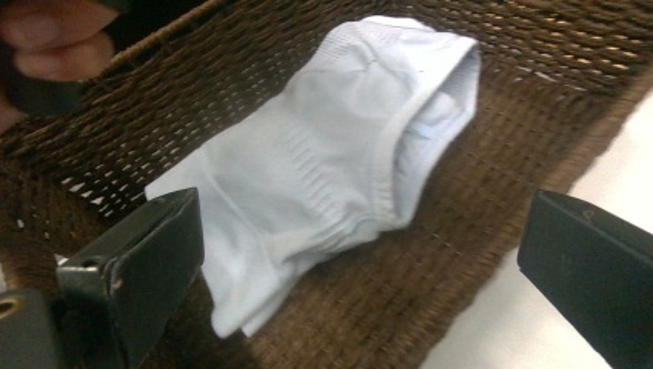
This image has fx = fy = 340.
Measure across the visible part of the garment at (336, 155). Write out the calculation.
Physical size ≈ 28.0 cm
Edge pixels: (202, 268), (473, 40)
Size in pixels = √((473 - 202)² + (268 - 40)²) = 354 px
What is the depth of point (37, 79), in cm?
12.6
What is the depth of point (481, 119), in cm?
29.1
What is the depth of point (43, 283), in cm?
16.3
